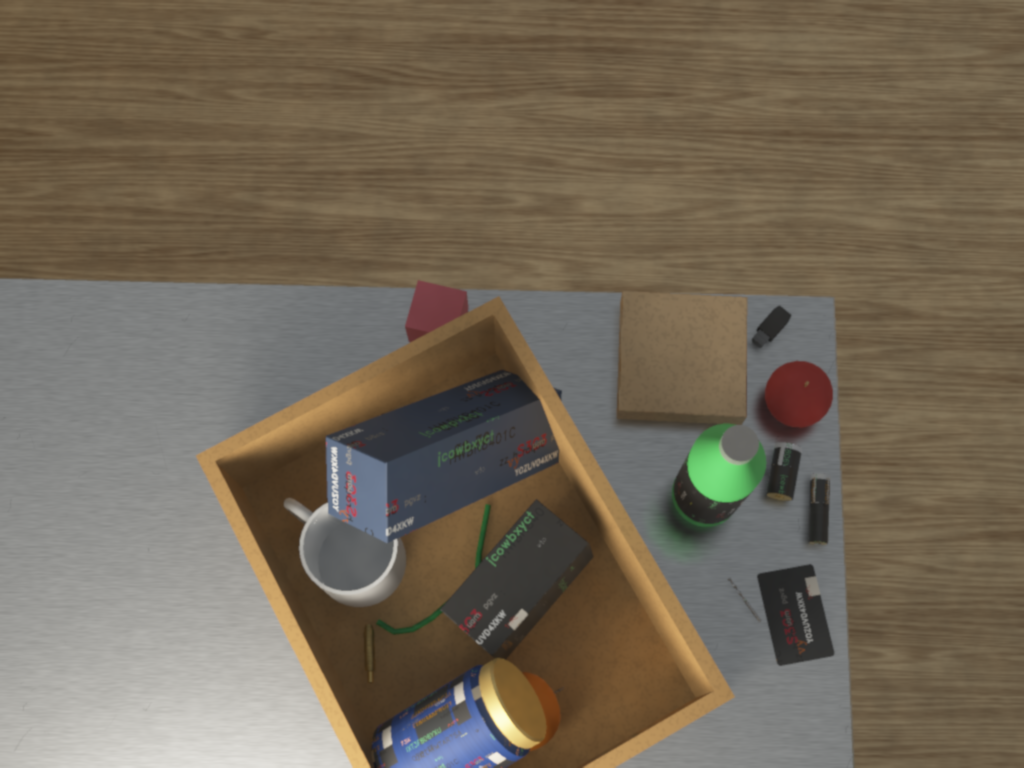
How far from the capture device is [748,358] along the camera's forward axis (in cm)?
129.4

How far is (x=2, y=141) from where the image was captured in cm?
222.6

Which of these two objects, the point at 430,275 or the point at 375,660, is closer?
the point at 375,660

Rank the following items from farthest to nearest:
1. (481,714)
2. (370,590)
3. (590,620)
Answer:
(590,620) > (370,590) > (481,714)

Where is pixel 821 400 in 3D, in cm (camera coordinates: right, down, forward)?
(28.6, 1.5, 122.7)

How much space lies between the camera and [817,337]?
4.263ft

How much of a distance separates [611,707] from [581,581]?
11.7 centimetres

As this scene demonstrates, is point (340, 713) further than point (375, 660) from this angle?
No

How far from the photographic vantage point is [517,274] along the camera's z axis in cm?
215.6

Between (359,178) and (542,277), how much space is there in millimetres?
350

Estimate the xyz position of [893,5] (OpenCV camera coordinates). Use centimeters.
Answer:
(65.8, -65.3, 228.8)

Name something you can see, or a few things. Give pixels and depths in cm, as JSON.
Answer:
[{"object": "card", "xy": [795, 615], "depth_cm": 122.5}, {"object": "block", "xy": [433, 308], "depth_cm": 125.9}]

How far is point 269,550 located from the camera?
1200mm

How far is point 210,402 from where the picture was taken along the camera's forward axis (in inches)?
50.57

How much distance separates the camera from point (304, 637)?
1.105 m

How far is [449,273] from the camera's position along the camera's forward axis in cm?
215.7

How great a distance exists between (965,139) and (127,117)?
1407 mm

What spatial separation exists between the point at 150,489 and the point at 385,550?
0.234 m
